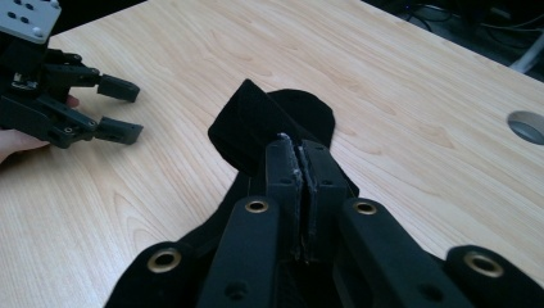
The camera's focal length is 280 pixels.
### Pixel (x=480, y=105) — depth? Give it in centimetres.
31.9 cm.

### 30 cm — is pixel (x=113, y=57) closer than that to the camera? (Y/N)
N.

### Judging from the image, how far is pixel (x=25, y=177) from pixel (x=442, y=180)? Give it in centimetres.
40.7 cm.

